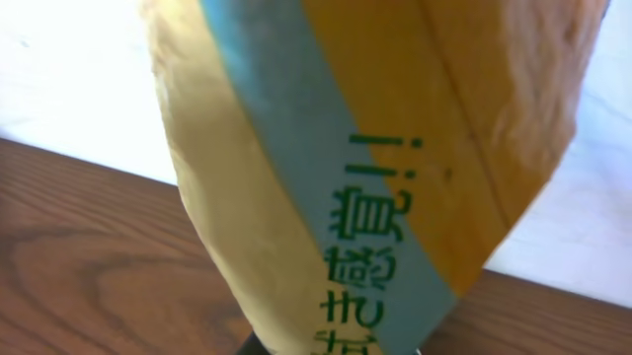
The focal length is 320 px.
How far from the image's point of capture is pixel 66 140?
0.32 metres

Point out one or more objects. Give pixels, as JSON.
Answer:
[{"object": "thin yellow packet", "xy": [375, 168]}]

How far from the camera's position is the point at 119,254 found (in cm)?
27.6

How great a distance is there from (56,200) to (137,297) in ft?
0.45

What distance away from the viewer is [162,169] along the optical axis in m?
0.31

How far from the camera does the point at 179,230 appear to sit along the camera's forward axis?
296 millimetres

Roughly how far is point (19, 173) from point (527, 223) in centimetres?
46.2

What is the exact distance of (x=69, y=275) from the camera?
261 mm

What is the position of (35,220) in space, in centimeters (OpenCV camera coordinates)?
(-25.4, 4.0, 28.9)

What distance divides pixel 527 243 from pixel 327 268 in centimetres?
24.7

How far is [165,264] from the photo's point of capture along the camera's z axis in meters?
0.27

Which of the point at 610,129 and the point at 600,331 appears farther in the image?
the point at 600,331

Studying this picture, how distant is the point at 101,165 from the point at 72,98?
3.67 inches

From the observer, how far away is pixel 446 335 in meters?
0.26

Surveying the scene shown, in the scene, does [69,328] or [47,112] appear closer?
[69,328]

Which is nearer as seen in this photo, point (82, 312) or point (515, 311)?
point (82, 312)

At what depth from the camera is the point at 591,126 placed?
6.36 inches

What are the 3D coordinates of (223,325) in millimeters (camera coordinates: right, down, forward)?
(-69, 116, 247)
